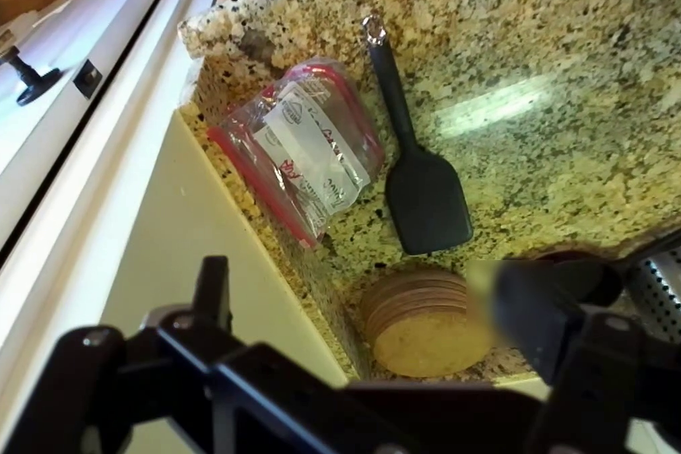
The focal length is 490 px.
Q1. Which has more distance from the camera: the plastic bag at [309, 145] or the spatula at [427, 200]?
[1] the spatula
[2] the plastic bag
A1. 1

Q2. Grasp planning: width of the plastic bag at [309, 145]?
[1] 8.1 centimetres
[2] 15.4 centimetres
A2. 2

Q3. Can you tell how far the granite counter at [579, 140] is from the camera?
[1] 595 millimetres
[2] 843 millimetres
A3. 1

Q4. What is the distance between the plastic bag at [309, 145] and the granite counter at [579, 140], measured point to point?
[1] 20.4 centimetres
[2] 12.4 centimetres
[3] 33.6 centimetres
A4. 3

